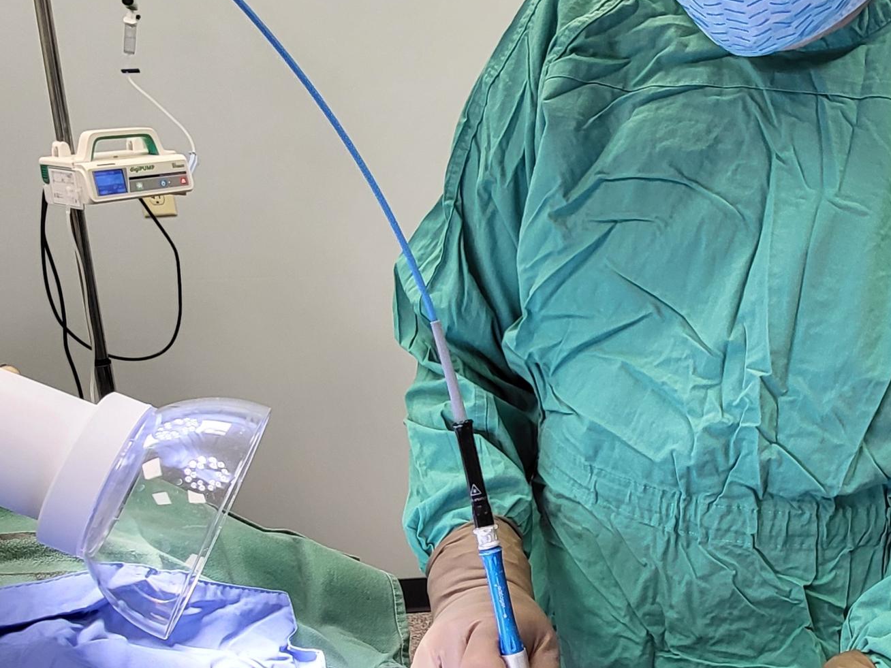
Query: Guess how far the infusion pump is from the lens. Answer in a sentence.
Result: The depth of the infusion pump is 147.6cm.
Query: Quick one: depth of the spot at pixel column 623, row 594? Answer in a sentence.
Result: The camera sees the spot at pixel column 623, row 594 at a depth of 92.4cm.
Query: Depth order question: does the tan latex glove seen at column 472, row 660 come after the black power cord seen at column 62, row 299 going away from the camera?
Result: No.
